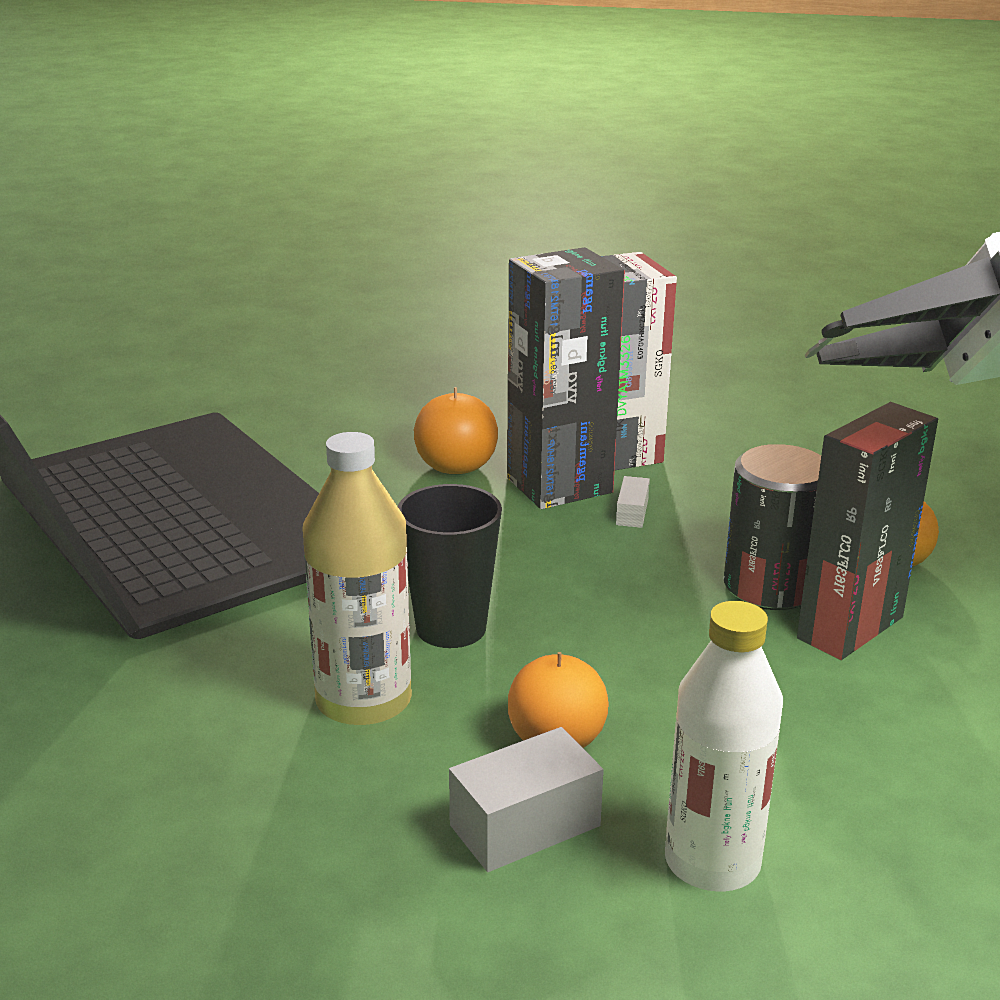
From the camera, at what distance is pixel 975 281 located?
735mm

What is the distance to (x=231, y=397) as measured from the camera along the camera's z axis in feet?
4.510

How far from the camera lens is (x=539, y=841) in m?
0.793

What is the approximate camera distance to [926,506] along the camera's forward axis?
1064 mm

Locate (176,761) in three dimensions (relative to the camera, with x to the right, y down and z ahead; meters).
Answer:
(-0.210, 0.170, 0.867)

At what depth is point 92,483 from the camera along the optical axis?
1.178 metres

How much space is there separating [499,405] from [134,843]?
67.3cm

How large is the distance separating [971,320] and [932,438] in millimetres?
188

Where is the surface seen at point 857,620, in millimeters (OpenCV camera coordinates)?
(258, 87, 964)

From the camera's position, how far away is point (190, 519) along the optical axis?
1.122 meters

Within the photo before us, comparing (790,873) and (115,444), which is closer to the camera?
(790,873)

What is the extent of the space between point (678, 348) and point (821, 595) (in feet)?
1.931

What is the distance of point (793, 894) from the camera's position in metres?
0.766

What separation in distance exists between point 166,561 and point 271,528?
93 millimetres

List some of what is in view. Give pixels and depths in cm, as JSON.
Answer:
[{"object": "bottle", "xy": [357, 590], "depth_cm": 85.0}, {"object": "block", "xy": [632, 501], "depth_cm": 113.7}]

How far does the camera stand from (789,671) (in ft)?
3.143

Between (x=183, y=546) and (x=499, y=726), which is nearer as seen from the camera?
(x=499, y=726)

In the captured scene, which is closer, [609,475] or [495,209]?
[609,475]
